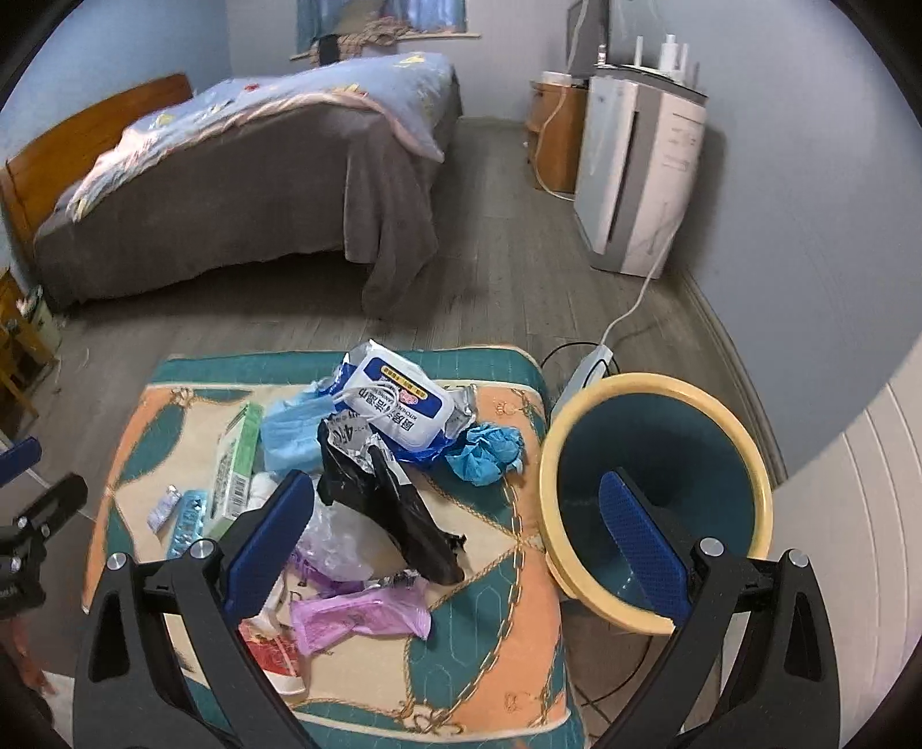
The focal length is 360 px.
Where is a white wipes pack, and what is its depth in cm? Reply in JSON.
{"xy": [399, 403], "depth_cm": 30.8}
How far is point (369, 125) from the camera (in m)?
0.53
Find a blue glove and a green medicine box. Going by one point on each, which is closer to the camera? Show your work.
Blue glove: pixel (484, 453), depth ≈ 27.7 cm
Green medicine box: pixel (237, 468), depth ≈ 24.7 cm
Depths: 24.7 < 27.7
Answer: green medicine box
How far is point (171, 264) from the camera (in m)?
0.76
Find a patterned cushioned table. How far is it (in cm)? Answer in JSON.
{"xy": [496, 632], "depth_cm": 20.9}
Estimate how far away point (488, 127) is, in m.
2.45
